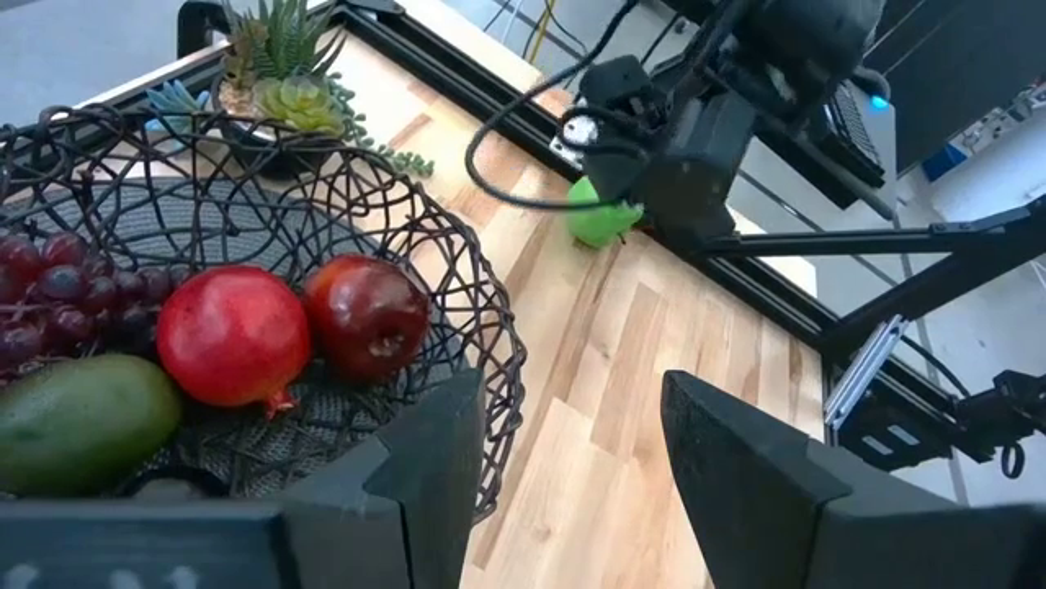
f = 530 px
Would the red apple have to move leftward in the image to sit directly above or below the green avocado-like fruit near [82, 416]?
Yes.
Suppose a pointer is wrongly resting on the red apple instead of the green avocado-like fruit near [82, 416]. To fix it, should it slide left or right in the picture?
Left.
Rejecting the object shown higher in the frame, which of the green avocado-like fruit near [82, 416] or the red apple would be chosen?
The green avocado-like fruit.
